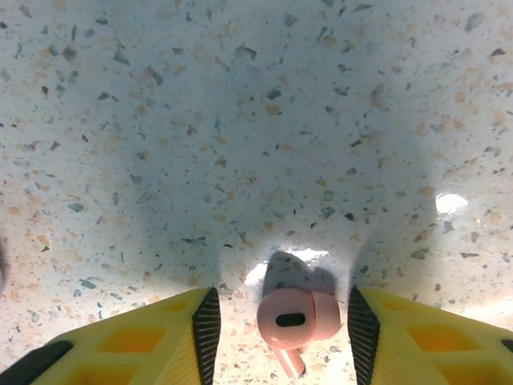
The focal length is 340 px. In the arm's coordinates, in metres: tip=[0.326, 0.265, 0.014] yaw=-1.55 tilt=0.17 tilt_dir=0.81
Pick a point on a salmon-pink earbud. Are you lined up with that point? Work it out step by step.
Salmon-pink earbud: pixel (297, 315)
Going straight down, the gripper lands at: (284, 306)
Error right in the image ≈ 0.004 m
Error up in the image ≈ 0.004 m
Image right, in the arm's axes = (cos(yaw), sin(yaw)) = (cos(-1.55), sin(-1.55)) = (0.021, -1.000)
Image up, in the arm's axes = (-sin(yaw), cos(yaw)) = (1.000, 0.021)
Move = error right × image right + error up × image up = 0.004 × (0.021, -1.000) + 0.004 × (1.000, 0.021) = (0.004, -0.004) m
New position = tip + move = (0.326, 0.265) + (0.004, -0.004) = (0.330, 0.261) m
Length of the move = √(0.004² + (-0.004)²) = 0.006 m
Lined up (within 0.02 m)? 0.006 < 0.02, so yes
